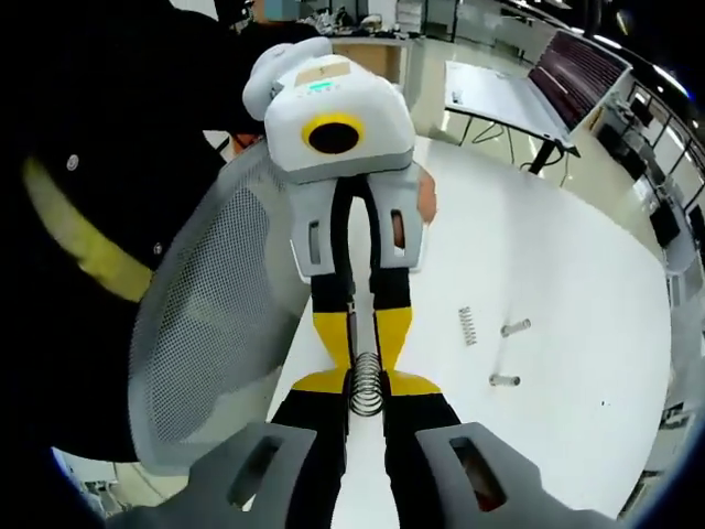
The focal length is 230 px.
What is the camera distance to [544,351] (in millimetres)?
262

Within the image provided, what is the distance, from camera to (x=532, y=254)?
1.076 feet

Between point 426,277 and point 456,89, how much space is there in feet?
1.231

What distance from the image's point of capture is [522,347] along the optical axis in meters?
0.268

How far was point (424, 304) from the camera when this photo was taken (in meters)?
0.303

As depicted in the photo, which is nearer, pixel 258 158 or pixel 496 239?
pixel 258 158

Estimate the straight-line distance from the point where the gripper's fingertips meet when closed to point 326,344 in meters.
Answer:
0.031

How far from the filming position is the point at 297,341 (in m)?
0.290

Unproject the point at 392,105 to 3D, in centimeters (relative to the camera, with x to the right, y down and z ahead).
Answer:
(1.3, -6.9, 8.0)

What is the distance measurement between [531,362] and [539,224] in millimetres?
262

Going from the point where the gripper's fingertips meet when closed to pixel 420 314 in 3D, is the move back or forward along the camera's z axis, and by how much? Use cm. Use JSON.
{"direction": "forward", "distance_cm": 17.2}

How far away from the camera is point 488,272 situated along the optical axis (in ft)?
1.042

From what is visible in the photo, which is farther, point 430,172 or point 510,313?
point 430,172

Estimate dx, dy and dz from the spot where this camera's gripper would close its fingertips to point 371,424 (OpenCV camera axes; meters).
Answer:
(0.008, 0.129, 0.116)

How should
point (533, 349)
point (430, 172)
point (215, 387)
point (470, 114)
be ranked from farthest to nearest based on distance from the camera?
1. point (430, 172)
2. point (470, 114)
3. point (533, 349)
4. point (215, 387)

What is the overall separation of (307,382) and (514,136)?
2648mm

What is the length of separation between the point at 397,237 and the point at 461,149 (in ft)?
1.452

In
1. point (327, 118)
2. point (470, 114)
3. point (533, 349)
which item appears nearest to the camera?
point (327, 118)

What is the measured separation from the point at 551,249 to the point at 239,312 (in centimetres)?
51.4

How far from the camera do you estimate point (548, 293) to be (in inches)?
11.73

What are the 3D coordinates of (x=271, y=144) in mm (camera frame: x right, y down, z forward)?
(-44, -60, 95)

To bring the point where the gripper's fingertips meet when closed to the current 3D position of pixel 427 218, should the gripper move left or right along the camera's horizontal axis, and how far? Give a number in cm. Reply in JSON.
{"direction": "right", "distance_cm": 3.7}

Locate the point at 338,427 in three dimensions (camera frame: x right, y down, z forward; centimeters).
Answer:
(-0.8, 5.1, 6.3)

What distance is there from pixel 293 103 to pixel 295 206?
0.070 meters

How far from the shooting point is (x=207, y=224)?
0.668 feet

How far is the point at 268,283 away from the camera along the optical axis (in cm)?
28.3
